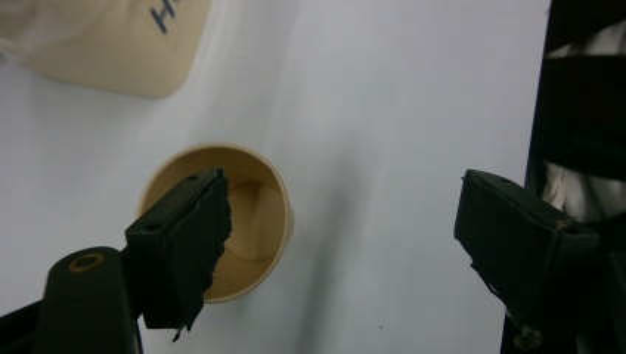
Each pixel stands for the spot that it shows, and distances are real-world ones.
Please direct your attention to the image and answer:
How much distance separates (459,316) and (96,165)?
0.925ft

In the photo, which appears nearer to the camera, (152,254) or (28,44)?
(152,254)

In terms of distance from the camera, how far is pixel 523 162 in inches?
8.46

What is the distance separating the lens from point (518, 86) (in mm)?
222

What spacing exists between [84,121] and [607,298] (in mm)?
310

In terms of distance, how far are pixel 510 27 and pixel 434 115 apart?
0.280 ft

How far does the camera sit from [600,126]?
0.685 ft

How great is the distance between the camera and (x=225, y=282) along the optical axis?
0.546ft

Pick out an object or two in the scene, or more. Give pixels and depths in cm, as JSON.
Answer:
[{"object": "cup", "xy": [259, 214], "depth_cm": 22.6}]

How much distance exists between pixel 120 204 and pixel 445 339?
0.246m

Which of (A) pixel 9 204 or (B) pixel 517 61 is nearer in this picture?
(B) pixel 517 61

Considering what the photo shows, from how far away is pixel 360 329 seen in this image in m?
0.210

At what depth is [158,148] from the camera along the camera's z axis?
0.791ft

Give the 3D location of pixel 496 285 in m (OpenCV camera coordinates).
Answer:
(0.047, 0.028, 0.082)

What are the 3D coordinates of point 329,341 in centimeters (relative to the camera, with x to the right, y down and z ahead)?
(1.1, 10.9, 21.1)

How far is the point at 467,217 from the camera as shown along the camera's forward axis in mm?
94

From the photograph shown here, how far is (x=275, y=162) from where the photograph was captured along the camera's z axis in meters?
0.231

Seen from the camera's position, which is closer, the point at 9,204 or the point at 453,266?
the point at 453,266
